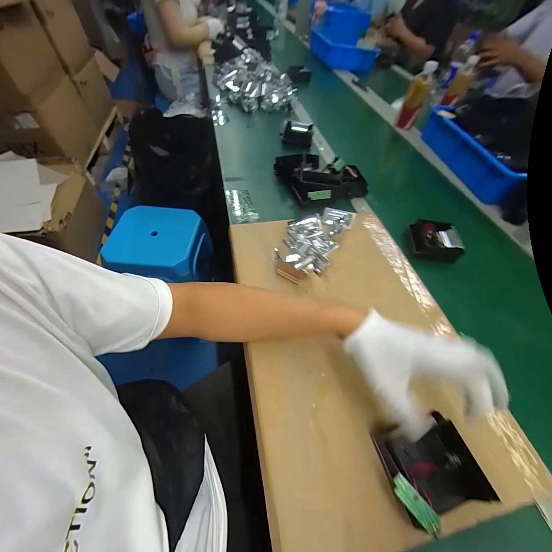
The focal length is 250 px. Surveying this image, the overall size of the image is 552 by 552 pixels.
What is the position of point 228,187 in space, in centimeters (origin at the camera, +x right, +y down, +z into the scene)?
(-12.1, -22.6, 63.9)

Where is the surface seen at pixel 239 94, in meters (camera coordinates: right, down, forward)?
(-0.134, -0.670, 0.925)

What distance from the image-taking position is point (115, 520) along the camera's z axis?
22.6cm

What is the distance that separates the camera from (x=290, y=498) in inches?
11.11

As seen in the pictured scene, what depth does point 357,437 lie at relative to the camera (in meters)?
0.318

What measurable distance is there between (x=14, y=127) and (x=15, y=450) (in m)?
2.130

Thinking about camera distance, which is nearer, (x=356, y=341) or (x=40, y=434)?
(x=40, y=434)

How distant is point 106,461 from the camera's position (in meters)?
0.234

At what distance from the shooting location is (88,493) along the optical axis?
20.4cm

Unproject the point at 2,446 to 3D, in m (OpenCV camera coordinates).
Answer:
(-0.164, 0.103, 0.150)

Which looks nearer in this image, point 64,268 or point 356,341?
point 64,268

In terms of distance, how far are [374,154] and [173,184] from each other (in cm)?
120.5

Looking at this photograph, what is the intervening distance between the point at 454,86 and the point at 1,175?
7.339 ft

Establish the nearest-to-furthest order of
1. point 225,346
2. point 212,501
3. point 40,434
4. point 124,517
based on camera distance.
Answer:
1. point 40,434
2. point 124,517
3. point 212,501
4. point 225,346

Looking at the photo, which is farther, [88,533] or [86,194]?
[86,194]

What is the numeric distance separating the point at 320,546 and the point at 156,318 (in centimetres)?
29.9

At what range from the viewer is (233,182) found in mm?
639

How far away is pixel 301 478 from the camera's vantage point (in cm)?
29.3

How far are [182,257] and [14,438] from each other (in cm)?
74.9

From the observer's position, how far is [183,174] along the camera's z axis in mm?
1029

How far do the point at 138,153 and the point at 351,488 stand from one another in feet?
4.147

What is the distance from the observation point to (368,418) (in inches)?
12.83

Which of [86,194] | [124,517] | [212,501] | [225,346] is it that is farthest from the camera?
[86,194]
